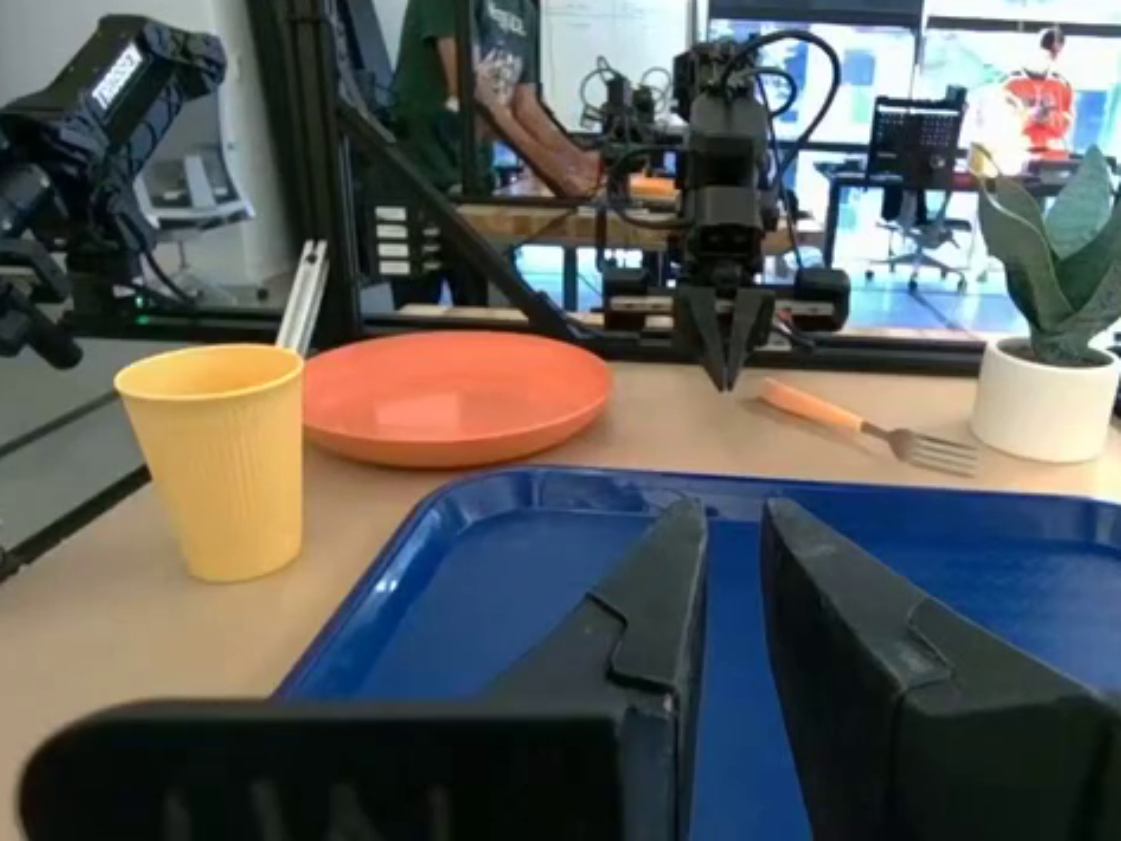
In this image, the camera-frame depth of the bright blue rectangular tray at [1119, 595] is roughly 413 millimetres.
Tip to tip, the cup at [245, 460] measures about 120 millimetres.
